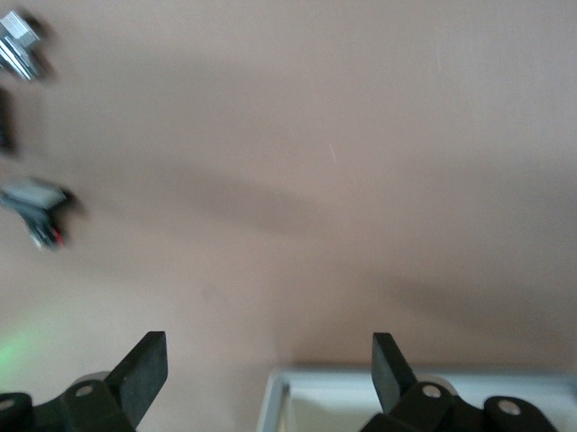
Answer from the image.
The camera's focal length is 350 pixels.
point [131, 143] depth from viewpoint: 30 centimeters
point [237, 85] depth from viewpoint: 26 centimeters
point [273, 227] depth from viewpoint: 30 centimeters
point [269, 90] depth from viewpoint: 26 centimeters
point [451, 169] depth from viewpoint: 26 centimeters
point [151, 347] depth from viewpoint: 13 centimeters
